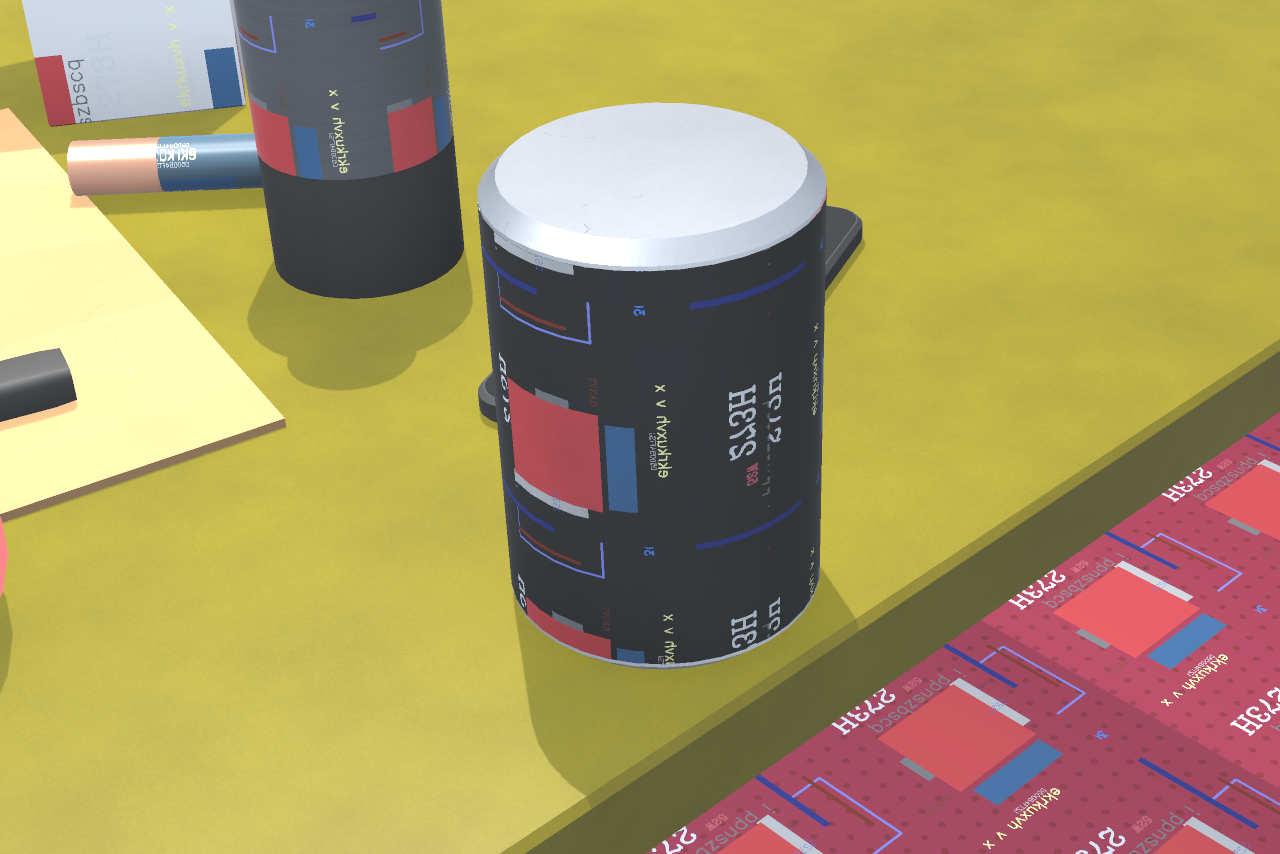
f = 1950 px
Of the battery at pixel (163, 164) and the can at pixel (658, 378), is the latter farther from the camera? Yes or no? No.
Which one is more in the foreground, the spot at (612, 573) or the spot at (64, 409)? The spot at (612, 573).
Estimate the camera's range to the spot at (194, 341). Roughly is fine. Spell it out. Fifty-seven centimetres.
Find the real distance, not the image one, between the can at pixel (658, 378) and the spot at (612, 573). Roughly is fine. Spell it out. Five centimetres.
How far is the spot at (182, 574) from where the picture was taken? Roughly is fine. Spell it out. Forty-eight centimetres.
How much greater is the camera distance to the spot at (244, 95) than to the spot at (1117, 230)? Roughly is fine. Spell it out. Ten centimetres.
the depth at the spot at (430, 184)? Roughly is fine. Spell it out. Fifty-nine centimetres.
